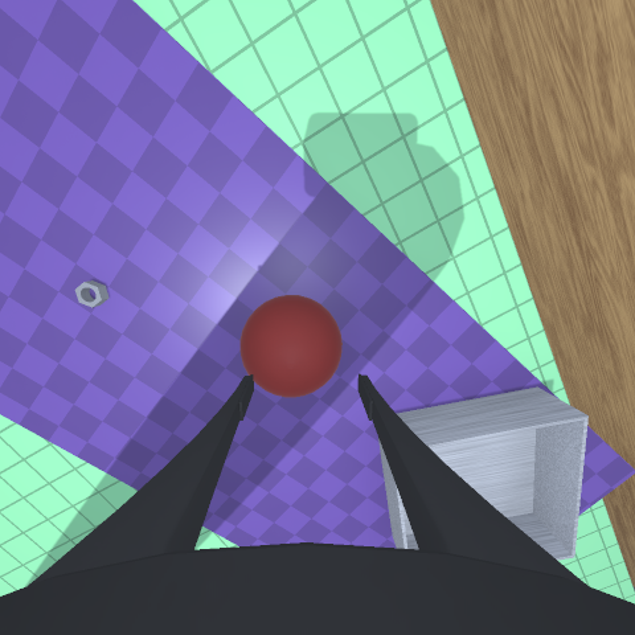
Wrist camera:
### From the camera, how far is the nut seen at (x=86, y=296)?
Approx. 7.4 in

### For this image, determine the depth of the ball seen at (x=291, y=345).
Approx. 5.7 in

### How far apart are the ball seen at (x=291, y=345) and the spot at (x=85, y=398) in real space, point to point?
Approx. 7.7 in

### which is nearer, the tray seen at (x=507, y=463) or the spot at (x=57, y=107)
The spot at (x=57, y=107)

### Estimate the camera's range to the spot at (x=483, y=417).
Approx. 8.5 in

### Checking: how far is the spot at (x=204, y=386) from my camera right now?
Approx. 8.5 in

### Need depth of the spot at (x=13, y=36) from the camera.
Approx. 6.0 in

